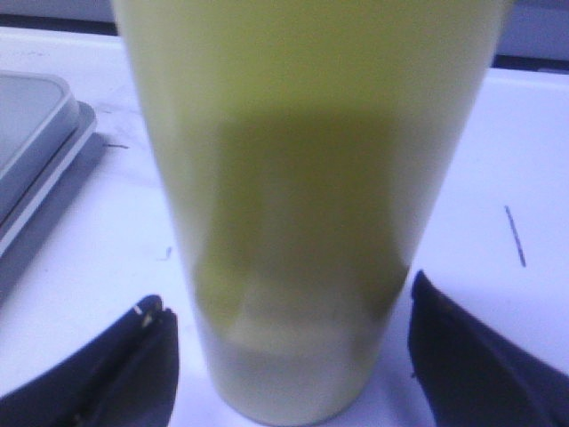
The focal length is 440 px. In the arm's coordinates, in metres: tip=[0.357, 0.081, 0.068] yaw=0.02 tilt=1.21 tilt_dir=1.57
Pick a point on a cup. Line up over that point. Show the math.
Cup: at (305, 119)
Going straight down, the gripper lands at: (293, 323)
Offset right in the image ≈ 0.000 m
Offset up in the image ≈ -0.005 m, after correcting for the viewing angle (in raw pixels, the point is above the landing spot)
Image right, in the arm's axes = (cos(yaw), sin(yaw)) = (cos(0.02), sin(0.02)) = (1.000, 0.020)
Image up, in the arm's axes = (-sin(yaw), cos(yaw)) = (-0.020, 1.000)
Move = offset right × image right + offset up × image up = 0.000 × (1.000, 0.020) + (-0.005) × (-0.020, 1.000) = (0.000, -0.005) m
New position = tip + move = (0.357, 0.081) + (0.000, -0.005) = (0.357, 0.076) m
Distance to move = √(0.000² + (-0.005)²) = 0.005 m
Already lined up (within 0.02 m)? 0.005 < 0.02, so yes
